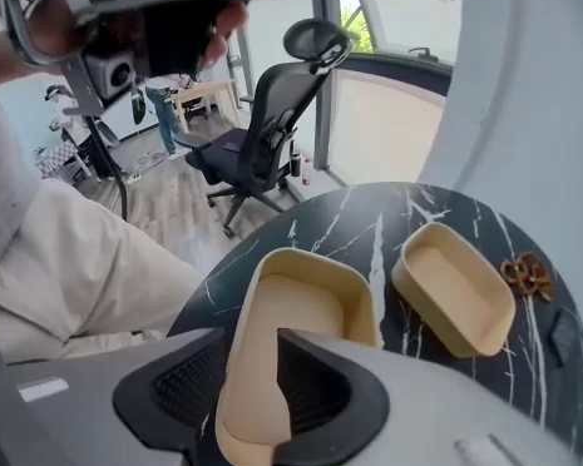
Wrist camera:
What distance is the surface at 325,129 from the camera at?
around 51.6 in

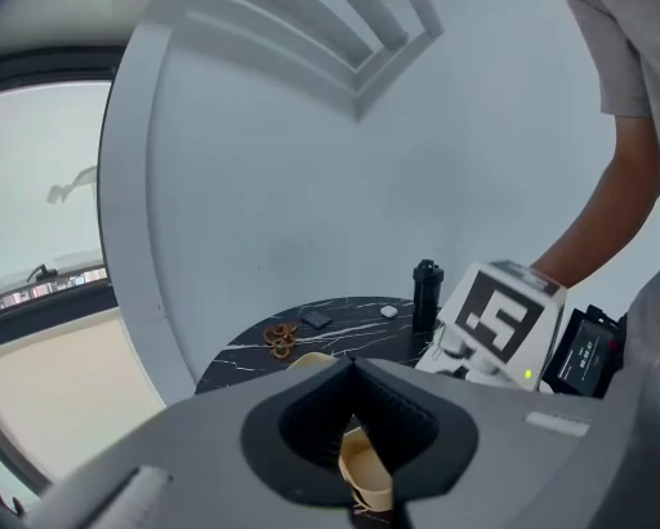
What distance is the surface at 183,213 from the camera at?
around 18.0 in

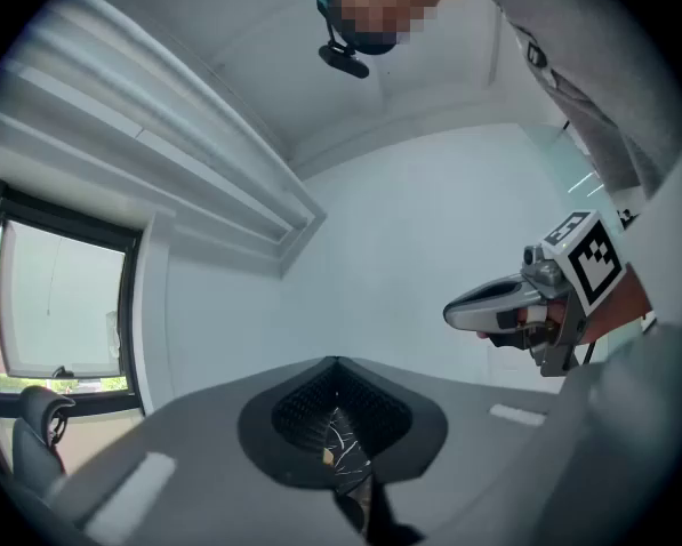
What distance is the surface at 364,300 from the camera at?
around 46.6 in

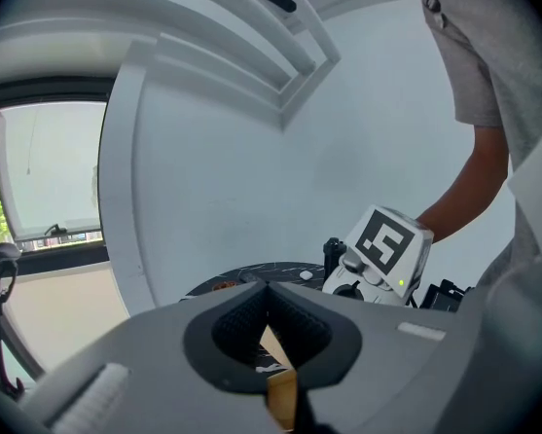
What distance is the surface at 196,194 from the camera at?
around 23.2 in

